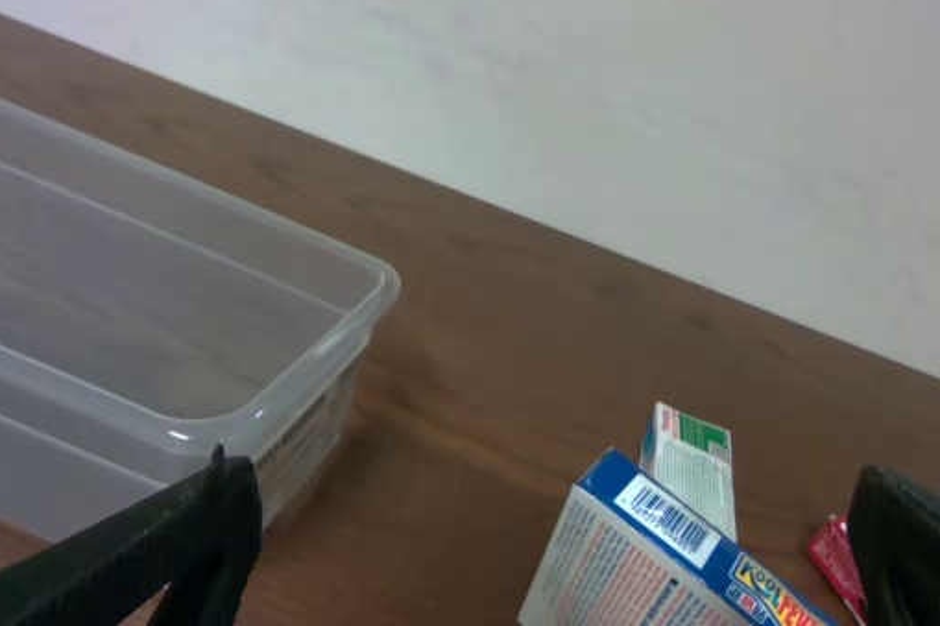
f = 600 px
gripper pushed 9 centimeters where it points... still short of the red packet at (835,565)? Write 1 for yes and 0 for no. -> 1
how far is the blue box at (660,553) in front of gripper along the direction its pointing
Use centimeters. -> Around 6.6 centimeters to go.
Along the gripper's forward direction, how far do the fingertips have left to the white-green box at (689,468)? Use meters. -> 0.193 meters along the approach axis.
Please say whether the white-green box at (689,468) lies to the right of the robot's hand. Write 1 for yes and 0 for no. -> 1
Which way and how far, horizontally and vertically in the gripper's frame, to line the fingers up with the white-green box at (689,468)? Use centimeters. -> It's 7.6 centimeters right and 15.8 centimeters down.
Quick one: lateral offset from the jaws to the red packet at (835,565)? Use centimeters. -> My estimate is 15.6 centimeters right.
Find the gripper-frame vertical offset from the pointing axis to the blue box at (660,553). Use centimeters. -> Move 8.3 centimeters down.
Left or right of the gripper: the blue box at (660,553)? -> For the blue box at (660,553), it's right.
